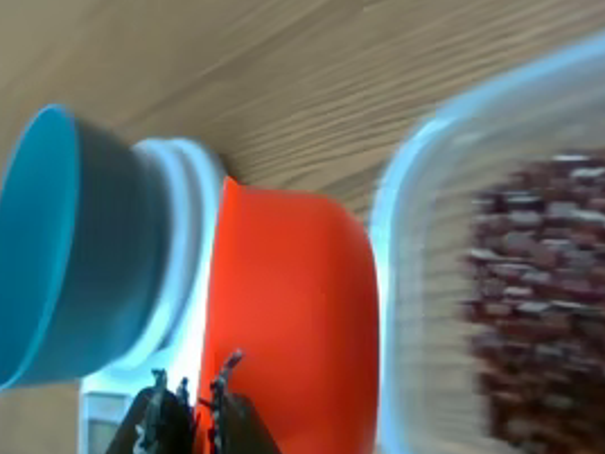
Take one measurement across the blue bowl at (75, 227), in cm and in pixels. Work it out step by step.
Physical size ≈ 13.9 cm
Edges: (47, 383), (98, 129)
Size in the image = √((98 − 47)² + (383 − 129)²) = 259 px
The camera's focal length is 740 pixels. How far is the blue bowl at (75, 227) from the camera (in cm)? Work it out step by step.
Distance = focal length × physical size ÷ size in the image = 740 × 13.9 ÷ 259 = 39.7 cm
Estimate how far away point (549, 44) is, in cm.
27.3
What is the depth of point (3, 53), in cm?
95.0
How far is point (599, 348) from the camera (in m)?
0.188
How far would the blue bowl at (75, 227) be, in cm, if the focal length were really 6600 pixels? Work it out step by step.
Distance = focal length × physical size ÷ size in the image = 6600 × 13.9 ÷ 259 = 354.2 cm
